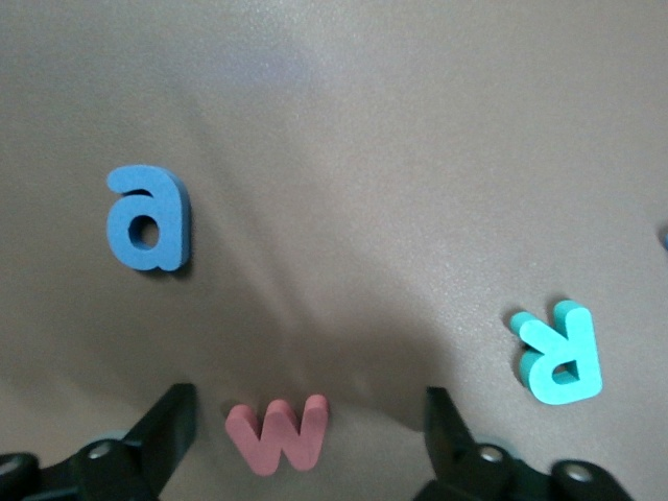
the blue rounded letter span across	1 inch.
